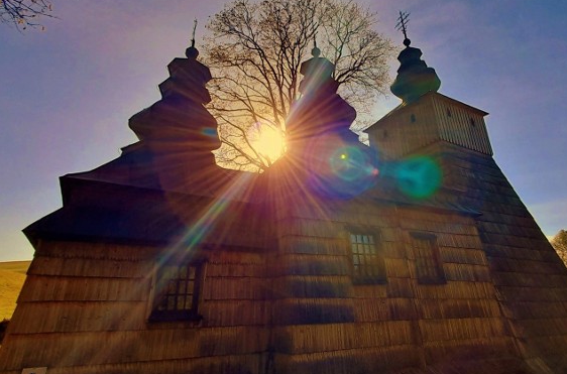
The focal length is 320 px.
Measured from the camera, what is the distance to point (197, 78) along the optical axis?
38.4ft

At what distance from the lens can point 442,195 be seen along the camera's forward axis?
12660 mm

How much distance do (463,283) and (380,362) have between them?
167 inches

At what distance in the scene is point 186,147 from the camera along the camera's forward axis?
33.8ft

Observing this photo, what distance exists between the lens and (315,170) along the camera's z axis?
384 inches

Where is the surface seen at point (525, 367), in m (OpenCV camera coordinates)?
(7.33, 5.48, 9.14)

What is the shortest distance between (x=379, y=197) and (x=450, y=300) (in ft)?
12.7

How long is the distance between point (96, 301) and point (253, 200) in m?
4.37

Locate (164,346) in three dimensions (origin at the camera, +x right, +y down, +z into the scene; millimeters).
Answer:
(-2436, 3311, 6661)

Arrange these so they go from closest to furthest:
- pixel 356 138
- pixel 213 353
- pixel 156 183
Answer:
pixel 213 353
pixel 156 183
pixel 356 138

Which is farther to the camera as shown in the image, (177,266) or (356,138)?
(356,138)

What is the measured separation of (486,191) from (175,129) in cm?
1389

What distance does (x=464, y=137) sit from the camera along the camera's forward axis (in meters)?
16.5

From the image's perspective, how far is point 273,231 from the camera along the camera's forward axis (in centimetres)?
851

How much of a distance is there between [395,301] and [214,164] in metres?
6.99

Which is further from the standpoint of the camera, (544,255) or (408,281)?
(544,255)

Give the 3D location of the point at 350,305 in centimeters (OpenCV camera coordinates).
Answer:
(171, 301, 788)

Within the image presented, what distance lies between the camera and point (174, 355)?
6.68 meters

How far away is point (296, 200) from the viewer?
27.6 feet

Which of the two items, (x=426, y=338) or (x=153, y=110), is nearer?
(x=426, y=338)

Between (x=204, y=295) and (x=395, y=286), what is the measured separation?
5200mm

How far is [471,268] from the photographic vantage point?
34.0ft

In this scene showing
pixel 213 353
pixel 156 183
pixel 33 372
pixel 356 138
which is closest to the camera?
pixel 33 372
